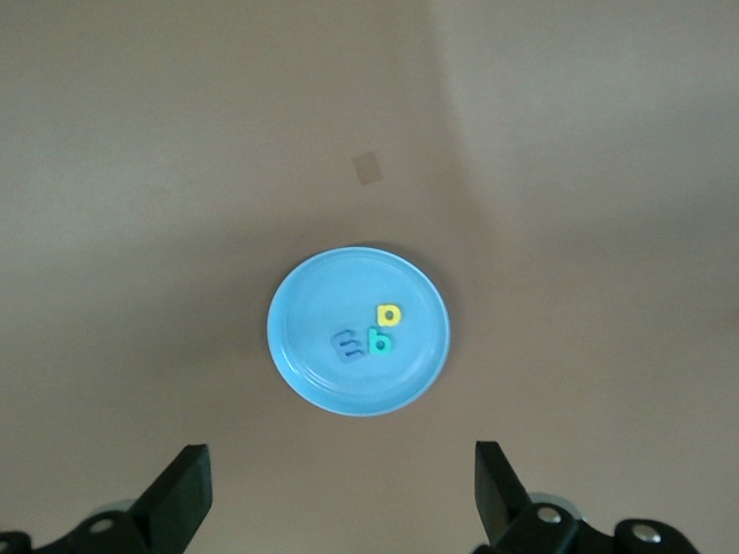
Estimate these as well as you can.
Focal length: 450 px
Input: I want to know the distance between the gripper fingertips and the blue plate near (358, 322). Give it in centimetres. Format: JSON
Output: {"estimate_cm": 34.2}
